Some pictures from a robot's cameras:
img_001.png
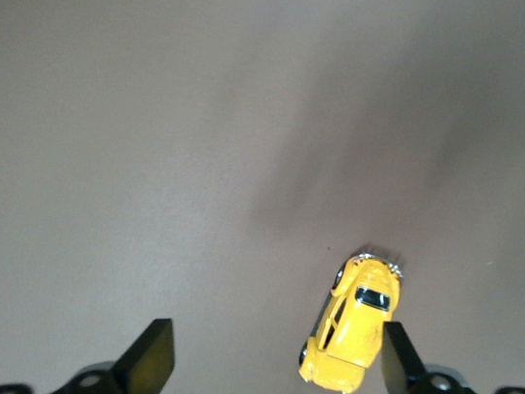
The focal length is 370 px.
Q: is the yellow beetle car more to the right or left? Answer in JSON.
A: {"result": "right"}
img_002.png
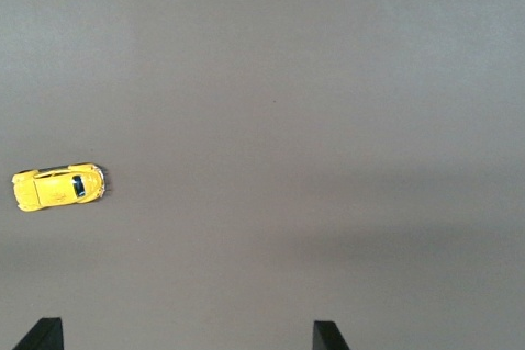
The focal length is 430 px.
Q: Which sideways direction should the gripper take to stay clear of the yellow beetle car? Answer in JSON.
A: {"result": "right"}
